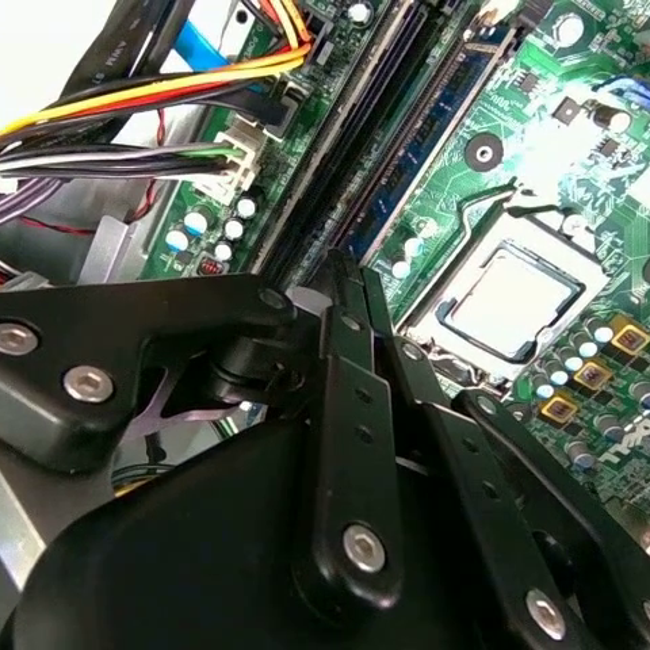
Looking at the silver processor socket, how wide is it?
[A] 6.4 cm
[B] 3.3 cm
A
